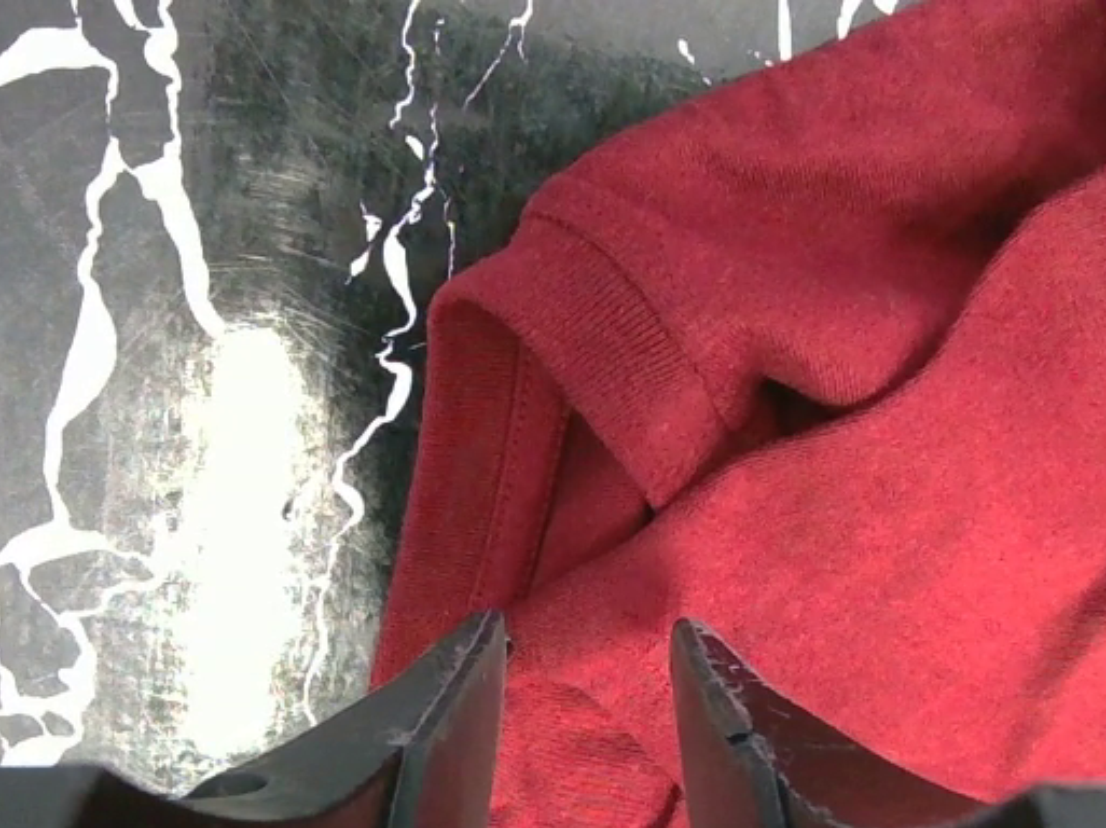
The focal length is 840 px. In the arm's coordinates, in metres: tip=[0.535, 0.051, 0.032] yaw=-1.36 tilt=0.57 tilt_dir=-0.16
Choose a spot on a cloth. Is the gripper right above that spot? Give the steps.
Cloth: pixel (876, 367)
Spot straight below the gripper: (585, 629)
Error right in the image: about 0.043 m
Error up in the image: about 0.048 m
Image right, in the arm's axes = (cos(yaw), sin(yaw)) = (cos(-1.36), sin(-1.36)) = (0.209, -0.978)
Image up, in the arm's axes = (-sin(yaw), cos(yaw)) = (0.978, 0.209)
Move = error right * image right + error up * image up = 0.043 * (0.209, -0.978) + 0.048 * (0.978, 0.209) = (0.056, -0.032) m
New position = tip + move = (0.535, 0.051) + (0.056, -0.032) = (0.591, 0.019) m
Length of the move = sqrt(0.056^2 + (-0.032)^2) = 0.064 m
Lined up (within 0.02 m)? 0.064 >= 0.02, so no
